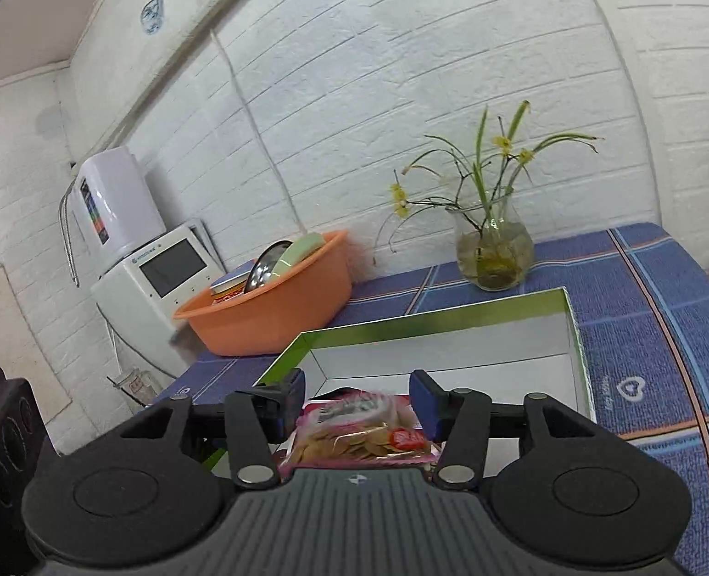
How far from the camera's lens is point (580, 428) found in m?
0.064

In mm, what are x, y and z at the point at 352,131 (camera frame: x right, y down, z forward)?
(-4, -270, 548)

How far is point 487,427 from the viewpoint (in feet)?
0.235

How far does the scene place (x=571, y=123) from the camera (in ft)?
1.268

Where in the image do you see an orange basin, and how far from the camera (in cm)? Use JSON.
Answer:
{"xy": [275, 305], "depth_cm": 46.5}

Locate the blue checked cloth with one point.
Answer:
(656, 314)

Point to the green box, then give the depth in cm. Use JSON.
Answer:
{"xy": [431, 328], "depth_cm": 30.4}

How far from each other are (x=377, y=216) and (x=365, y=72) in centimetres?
25.9

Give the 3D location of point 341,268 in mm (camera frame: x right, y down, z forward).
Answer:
(-22, -33, 578)

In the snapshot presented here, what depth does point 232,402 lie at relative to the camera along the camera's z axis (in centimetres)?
8.6

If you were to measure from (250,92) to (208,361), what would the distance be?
54.7 centimetres

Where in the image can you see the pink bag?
(362, 433)

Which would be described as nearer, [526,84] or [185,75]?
[526,84]

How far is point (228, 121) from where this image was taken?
2.103 ft

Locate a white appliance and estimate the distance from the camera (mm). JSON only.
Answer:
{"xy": [151, 277], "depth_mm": 693}

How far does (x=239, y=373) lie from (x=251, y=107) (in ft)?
1.678

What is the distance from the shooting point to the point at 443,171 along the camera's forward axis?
0.515 meters

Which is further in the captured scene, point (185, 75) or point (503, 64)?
point (185, 75)

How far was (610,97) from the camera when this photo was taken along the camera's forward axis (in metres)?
0.334

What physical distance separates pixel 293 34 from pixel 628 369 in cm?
68.6

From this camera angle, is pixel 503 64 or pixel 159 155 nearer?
pixel 503 64

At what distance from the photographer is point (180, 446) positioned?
0.061 m
